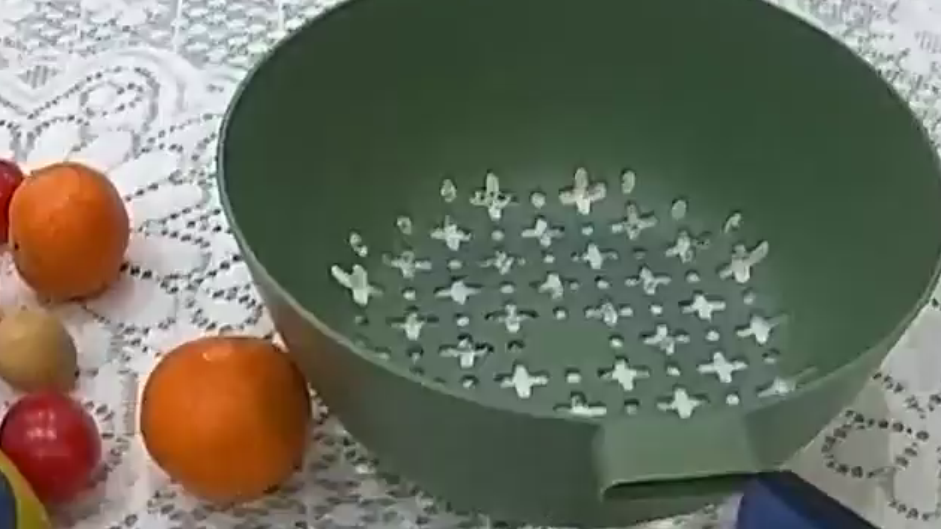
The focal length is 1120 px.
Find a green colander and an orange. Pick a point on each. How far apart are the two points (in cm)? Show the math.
Green colander: pixel (584, 233), depth ≈ 38.0 cm
Orange: pixel (227, 408), depth ≈ 28.2 cm
Offset across the image ≈ 11.7 cm
Depth offset = 38.0 - 28.2 = 9.8 cm
Distance = sqrt(offset across the image^2 + depth offset^2) = sqrt(11.7^2 + 9.8^2) = 15.3 cm
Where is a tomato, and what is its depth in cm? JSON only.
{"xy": [53, 443], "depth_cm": 29.1}
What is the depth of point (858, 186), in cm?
31.1
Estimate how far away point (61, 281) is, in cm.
35.0
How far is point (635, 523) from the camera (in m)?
0.267
